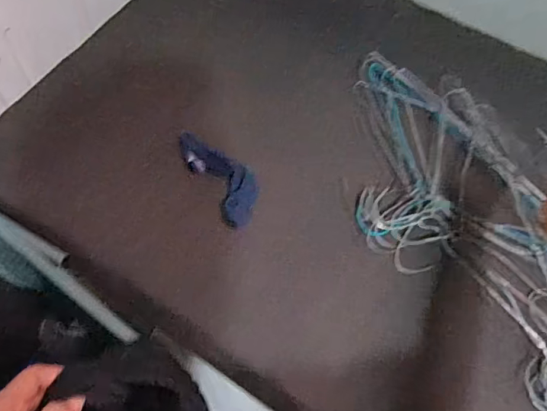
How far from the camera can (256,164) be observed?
0.656 meters

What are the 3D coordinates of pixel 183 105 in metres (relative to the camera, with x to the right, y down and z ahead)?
(-0.137, -0.152, 0.686)

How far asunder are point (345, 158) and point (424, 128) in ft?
0.416

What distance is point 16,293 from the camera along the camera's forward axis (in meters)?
0.808

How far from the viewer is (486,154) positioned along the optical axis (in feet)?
2.245

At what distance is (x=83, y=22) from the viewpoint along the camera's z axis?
30.40 inches

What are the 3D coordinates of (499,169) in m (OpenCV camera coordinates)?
(0.312, -0.053, 0.686)

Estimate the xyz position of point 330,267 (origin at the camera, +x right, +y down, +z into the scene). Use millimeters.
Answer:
(70, 78, 611)

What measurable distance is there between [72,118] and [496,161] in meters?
0.601

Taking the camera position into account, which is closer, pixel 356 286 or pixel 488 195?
pixel 356 286

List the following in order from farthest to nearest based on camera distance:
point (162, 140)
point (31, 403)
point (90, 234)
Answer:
point (162, 140) > point (90, 234) > point (31, 403)

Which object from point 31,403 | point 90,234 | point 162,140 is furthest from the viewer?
point 162,140

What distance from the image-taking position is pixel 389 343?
0.604m

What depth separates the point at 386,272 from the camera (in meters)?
0.622

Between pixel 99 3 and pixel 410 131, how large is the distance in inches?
22.78

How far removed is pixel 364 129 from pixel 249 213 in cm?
21.8

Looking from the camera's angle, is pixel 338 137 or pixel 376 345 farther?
pixel 338 137

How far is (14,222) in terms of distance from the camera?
1.848 feet

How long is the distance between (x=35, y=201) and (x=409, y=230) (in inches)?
19.48

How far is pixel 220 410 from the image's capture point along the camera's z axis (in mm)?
1175

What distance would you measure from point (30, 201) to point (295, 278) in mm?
361

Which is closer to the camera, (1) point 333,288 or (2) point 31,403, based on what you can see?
(2) point 31,403

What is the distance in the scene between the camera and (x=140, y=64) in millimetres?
698
